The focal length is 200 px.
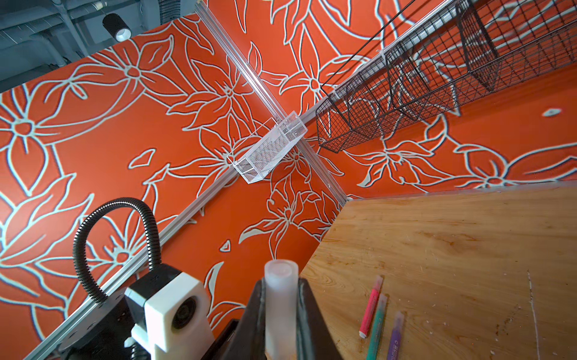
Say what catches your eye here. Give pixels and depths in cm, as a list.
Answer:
- purple pen (394, 333): 38.8 cm
- pink pen (370, 307): 45.5 cm
- green pen (376, 327): 41.7 cm
- cap (281, 277): 8.5 cm

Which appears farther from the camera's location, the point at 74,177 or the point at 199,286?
the point at 74,177

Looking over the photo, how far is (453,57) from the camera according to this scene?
402 millimetres

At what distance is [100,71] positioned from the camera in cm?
60.0

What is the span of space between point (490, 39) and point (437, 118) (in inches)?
6.92

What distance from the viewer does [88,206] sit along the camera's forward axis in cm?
54.3

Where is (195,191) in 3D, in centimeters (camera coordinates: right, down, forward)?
(-28.6, 5.3, 66.9)

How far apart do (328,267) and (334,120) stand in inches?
18.14

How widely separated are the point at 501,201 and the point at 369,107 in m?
0.359

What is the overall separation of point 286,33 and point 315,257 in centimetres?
70.9

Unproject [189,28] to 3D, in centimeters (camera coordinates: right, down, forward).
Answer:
(-34.0, -50.7, 74.5)

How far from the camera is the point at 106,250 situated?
0.545 m

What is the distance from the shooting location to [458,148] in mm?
505

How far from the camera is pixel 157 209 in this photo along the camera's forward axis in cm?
61.2

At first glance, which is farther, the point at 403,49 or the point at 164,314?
the point at 403,49

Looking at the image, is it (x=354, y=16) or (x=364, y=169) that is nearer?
(x=354, y=16)

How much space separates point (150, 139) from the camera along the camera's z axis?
0.633 metres

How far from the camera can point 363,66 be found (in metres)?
0.517
